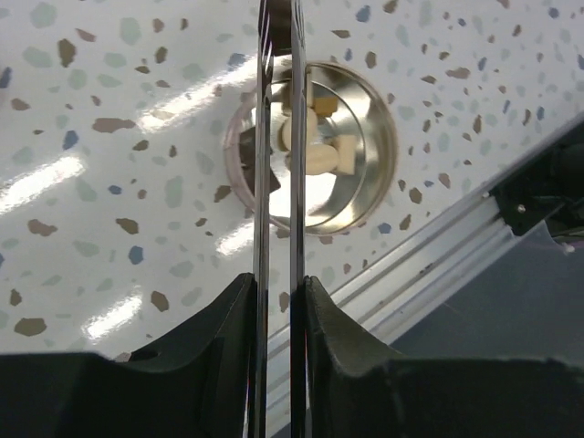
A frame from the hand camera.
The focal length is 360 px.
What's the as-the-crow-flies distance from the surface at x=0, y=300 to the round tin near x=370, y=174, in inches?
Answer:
~12.6in.
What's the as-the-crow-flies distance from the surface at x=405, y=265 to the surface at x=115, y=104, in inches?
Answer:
~12.4in.
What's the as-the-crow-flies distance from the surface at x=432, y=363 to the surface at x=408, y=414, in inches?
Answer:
~0.2in.
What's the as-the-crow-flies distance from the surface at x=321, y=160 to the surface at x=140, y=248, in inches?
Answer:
~6.8in.
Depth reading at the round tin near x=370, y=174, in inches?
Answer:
~13.0in.
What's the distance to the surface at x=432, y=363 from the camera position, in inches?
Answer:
~1.3in.
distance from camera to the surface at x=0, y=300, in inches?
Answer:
~10.7in.
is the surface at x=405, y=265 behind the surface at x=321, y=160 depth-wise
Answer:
Yes.
